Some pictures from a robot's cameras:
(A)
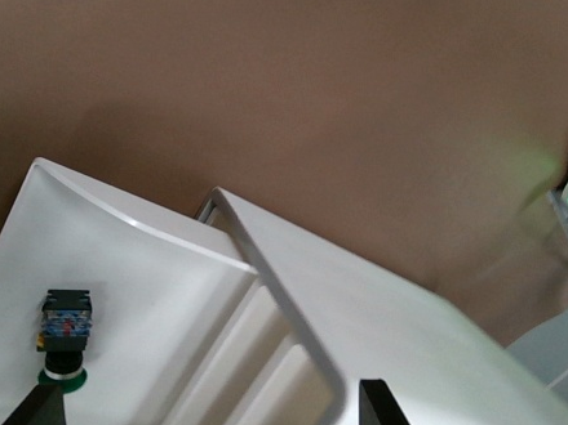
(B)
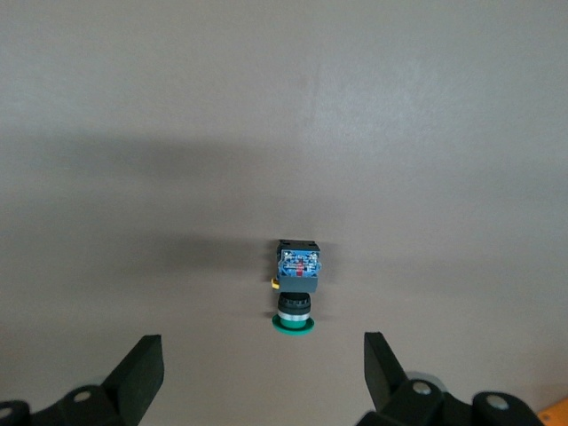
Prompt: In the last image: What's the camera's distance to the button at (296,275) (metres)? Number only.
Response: 0.284

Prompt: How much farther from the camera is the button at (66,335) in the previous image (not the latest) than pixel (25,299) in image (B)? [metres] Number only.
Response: 0.063

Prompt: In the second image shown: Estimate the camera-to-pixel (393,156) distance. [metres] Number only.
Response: 0.291

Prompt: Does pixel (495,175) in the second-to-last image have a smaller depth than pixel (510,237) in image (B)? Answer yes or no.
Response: No.

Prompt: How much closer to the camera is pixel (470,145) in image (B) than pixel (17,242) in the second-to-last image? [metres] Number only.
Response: 0.066

